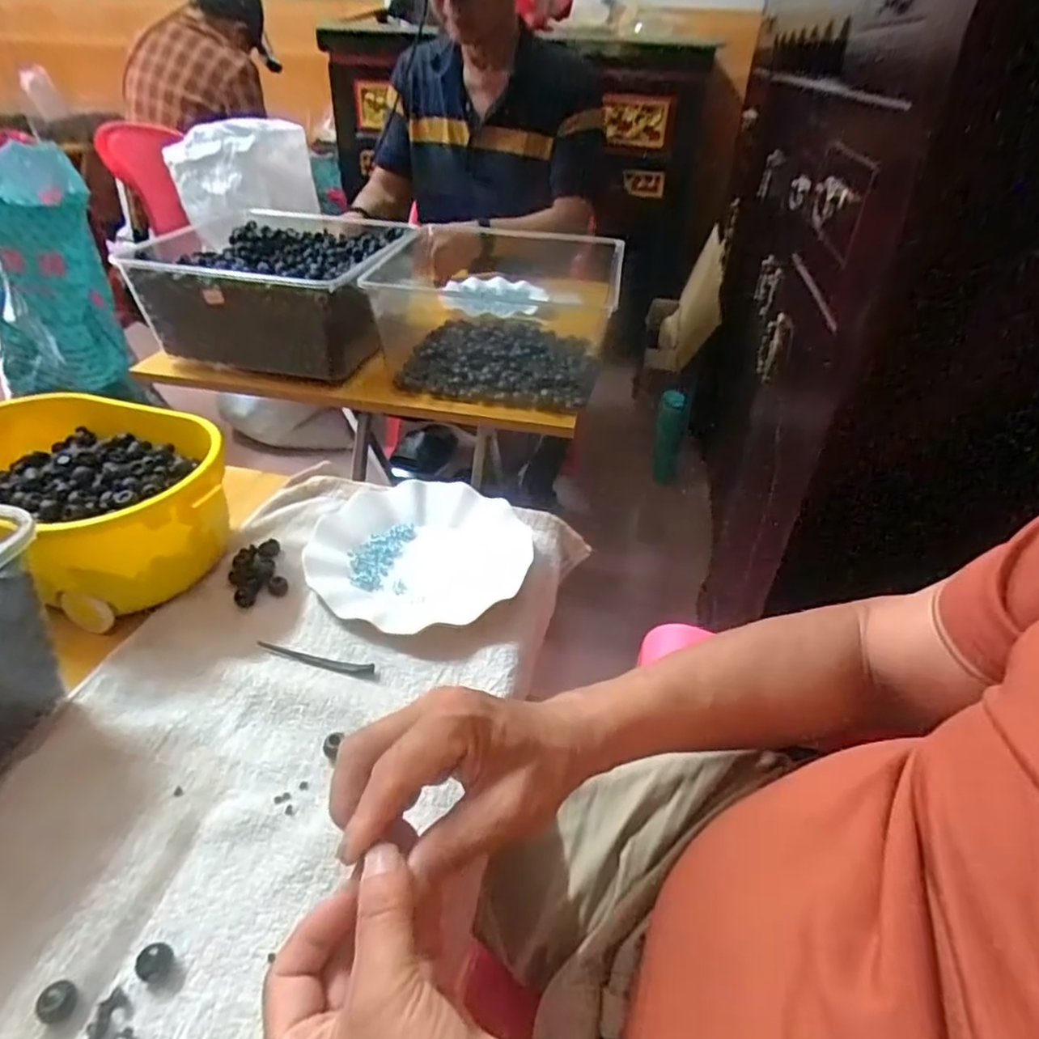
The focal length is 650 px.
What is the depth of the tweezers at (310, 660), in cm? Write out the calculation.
Edges: (261, 647), (376, 671)
Physical size across the line of sight ≈ 8.5 cm
Size in the image = √((376 − 261)² + (671 − 647)²) = 117 px
Distance = focal length × physical size ÷ size in the image = 650 × 8.5 ÷ 117 = 47.2 cm
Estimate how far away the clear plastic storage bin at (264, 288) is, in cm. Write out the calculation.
Edges: (116, 268), (369, 300)
Physical size across the line of sight ≈ 35.7 cm
Size in the image = √((369 − 116)² + (300 − 268)²) = 255 px
Distance = focal length × physical size ÷ size in the image = 650 × 35.7 ÷ 255 = 91.0 cm
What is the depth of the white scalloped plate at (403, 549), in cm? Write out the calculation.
Edges: (303, 569), (534, 544)
Physical size across the line of sight ≈ 20.5 cm
Size in the image = √((534 − 303)² + (569 − 544)²) = 232 px
Distance = focal length × physical size ÷ size in the image = 650 × 20.5 ÷ 232 = 57.4 cm
